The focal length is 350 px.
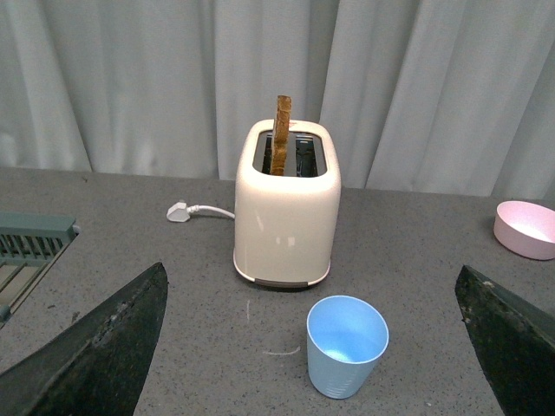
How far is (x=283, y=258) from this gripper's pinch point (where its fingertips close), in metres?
0.328

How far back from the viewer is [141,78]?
2.001ft

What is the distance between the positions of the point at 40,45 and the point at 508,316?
28.82 inches

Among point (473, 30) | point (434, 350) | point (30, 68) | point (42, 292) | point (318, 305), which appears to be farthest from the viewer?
point (30, 68)

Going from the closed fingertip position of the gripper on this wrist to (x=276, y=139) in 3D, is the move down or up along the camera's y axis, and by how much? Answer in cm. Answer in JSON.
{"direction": "up", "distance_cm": 9.9}

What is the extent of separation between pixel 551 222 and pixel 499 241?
10.9 cm

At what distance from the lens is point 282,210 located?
39.4 cm

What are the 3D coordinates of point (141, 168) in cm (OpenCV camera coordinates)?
(-28.1, -9.2, 71.6)

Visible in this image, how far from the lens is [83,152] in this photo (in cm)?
69.5

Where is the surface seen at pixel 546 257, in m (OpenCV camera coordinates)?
(0.426, 0.071, 0.542)

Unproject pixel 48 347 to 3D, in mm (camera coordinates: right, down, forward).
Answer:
(-44, 26, 66)

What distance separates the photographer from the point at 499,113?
0.609 meters

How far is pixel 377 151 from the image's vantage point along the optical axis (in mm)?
653

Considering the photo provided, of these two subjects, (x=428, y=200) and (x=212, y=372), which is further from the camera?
(x=428, y=200)

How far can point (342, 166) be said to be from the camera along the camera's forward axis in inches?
27.06

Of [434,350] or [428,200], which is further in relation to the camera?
[428,200]

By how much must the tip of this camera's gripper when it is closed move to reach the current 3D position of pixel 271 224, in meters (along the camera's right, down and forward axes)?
(-0.016, -0.006, 0.302)

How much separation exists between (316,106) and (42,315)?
20.67 inches

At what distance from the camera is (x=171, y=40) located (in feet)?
1.870

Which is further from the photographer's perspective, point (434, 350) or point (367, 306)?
point (434, 350)

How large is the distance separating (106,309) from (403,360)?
38.9cm

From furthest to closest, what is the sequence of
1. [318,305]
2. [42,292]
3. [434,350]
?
[42,292]
[434,350]
[318,305]

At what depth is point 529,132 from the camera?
647 mm

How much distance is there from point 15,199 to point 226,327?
1.602 ft

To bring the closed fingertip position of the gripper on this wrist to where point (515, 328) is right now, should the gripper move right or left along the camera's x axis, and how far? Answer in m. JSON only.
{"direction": "right", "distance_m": 0.043}

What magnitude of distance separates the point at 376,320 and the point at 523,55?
0.518 metres

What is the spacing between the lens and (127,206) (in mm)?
614
